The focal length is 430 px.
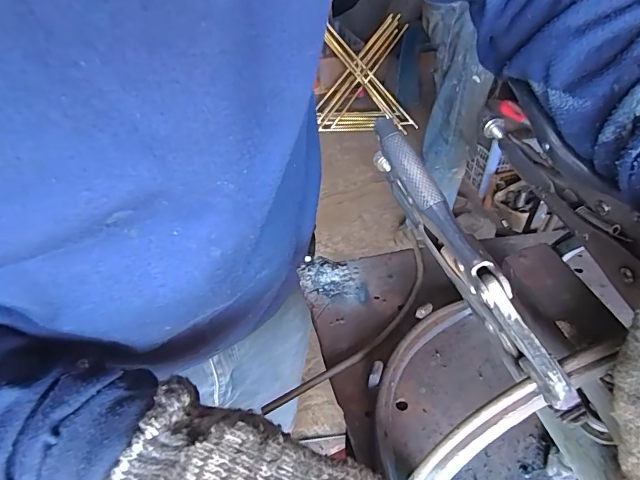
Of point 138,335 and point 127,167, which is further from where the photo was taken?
point 138,335

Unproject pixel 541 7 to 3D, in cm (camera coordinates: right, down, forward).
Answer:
(10.9, -11.5, 20.1)

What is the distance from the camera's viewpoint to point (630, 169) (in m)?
0.154

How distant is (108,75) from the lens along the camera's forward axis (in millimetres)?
161

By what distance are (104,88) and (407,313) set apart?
9.02 inches

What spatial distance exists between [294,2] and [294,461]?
0.656ft

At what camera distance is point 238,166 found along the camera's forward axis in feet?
0.645

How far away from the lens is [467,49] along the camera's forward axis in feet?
3.270

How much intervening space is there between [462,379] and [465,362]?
14mm

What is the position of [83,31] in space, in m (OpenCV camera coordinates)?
(-0.081, -0.072, 0.155)

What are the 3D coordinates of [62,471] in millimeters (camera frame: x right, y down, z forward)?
(-111, 100, 195)

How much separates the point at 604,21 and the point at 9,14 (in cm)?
22.3

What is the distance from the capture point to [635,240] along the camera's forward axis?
0.187 meters

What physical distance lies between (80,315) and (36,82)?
120 millimetres

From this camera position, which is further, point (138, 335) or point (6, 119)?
point (138, 335)

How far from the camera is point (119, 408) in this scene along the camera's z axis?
0.208 meters

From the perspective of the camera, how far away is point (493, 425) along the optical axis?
0.165 m

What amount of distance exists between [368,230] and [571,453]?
1425 mm

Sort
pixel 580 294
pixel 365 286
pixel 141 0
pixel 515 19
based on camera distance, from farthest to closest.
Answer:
pixel 365 286 > pixel 515 19 > pixel 580 294 > pixel 141 0

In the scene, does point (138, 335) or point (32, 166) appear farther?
point (138, 335)

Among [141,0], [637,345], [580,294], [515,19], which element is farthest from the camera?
[515,19]

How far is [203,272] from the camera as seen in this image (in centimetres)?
22.5

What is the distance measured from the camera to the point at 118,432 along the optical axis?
200 mm
